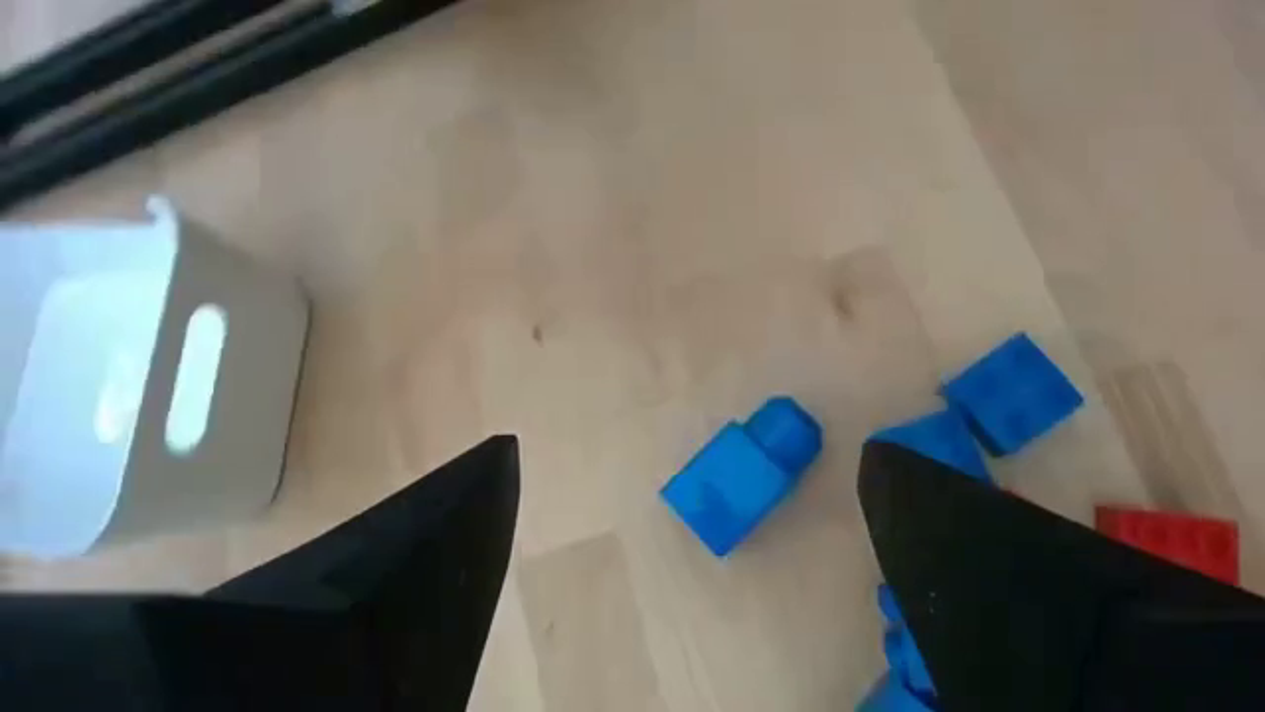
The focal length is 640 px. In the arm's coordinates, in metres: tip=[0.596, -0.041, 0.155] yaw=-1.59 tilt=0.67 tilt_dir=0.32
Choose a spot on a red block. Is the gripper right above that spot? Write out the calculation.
Red block: pixel (1188, 540)
Where the gripper would land: (757, 510)
Gap right in the image: about 0.136 m
Gap up in the image: about -0.010 m
Image right, in the arm's axes = (cos(yaw), sin(yaw)) = (cos(-1.59), sin(-1.59)) = (-0.019, -1.000)
Image up, in the arm's axes = (-sin(yaw), cos(yaw)) = (1.000, -0.019)
Move = gap right * image right + gap up * image up = 0.136 * (-0.019, -1.000) + (-0.010) * (1.000, -0.019) = (-0.013, -0.136) m
Goal = tip + move = (0.596, -0.041) + (-0.013, -0.136) = (0.583, -0.177) m
Distance to move = sqrt((-0.013)^2 + (-0.136)^2) = 0.137 m
Lined up (within 0.02 m)? 0.137 >= 0.02, so no
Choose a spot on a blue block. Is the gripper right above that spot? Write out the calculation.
Blue block: pixel (1012, 394)
Where the gripper would land: (757, 510)
Gap right in the image: about 0.090 m
Gap up in the image: about 0.039 m
Image right, in the arm's axes = (cos(yaw), sin(yaw)) = (cos(-1.59), sin(-1.59)) = (-0.019, -1.000)
Image up, in the arm's axes = (-sin(yaw), cos(yaw)) = (1.000, -0.019)
Move = gap right * image right + gap up * image up = 0.090 * (-0.019, -1.000) + 0.039 * (1.000, -0.019) = (0.037, -0.091) m
Goal = tip + move = (0.596, -0.041) + (0.037, -0.091) = (0.633, -0.132) m
Distance to move = sqrt(0.037^2 + (-0.091)^2) = 0.098 m
Lined up (within 0.02 m)? 0.098 >= 0.02, so no
